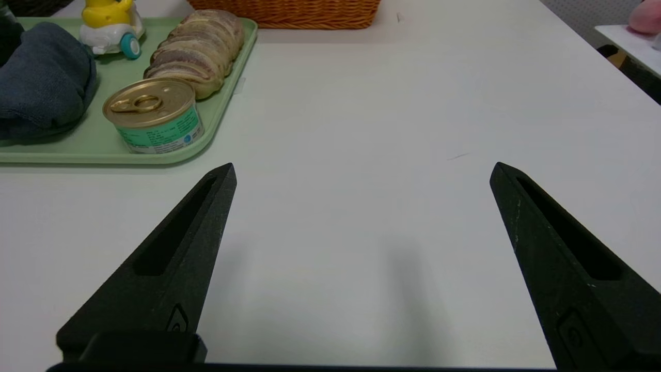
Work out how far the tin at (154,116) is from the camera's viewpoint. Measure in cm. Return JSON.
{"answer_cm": 23.8}
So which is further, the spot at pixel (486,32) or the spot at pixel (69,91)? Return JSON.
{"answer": "spot at pixel (486,32)"}
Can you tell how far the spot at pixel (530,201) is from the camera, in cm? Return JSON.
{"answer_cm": 10.2}
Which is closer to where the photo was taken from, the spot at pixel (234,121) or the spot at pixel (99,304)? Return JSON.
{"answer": "spot at pixel (99,304)"}
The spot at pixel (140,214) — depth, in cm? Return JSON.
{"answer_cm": 22.2}
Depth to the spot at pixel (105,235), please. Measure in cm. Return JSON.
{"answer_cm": 21.1}
